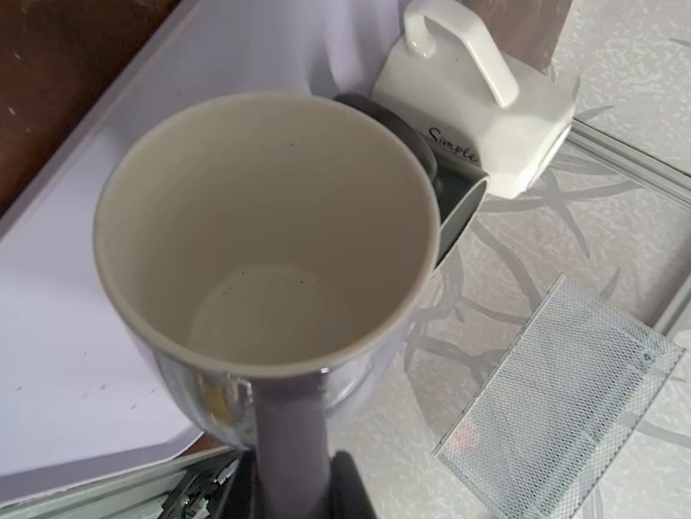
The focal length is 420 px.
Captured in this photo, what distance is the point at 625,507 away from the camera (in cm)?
72.5

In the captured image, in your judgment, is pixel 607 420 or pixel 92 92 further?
pixel 607 420

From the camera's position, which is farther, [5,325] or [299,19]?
[299,19]

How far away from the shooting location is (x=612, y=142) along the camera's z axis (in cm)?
82.4

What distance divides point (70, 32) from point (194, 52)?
46 millimetres

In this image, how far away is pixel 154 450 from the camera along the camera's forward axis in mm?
326

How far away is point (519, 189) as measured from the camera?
10.84 inches

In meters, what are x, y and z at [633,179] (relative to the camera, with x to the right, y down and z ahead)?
(0.523, -0.141, 0.832)

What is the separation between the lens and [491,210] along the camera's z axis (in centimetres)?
86.9

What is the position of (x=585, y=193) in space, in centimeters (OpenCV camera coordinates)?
(44.6, -12.0, 84.5)

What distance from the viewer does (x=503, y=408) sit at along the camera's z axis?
0.73m

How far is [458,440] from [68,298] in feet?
2.16

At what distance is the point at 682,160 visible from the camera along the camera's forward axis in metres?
0.77

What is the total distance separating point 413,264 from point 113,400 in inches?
8.90

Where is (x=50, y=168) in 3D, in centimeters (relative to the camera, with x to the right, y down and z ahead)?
(-9.8, -2.8, 12.7)

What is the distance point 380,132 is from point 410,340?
2.472 feet

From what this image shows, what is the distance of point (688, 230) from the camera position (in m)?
0.80

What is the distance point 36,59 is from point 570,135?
0.90 m

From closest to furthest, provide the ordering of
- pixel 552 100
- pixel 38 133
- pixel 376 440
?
pixel 38 133 < pixel 552 100 < pixel 376 440

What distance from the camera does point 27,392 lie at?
185 millimetres

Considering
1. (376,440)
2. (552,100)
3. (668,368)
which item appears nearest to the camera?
(552,100)

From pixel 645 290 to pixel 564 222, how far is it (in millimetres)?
163
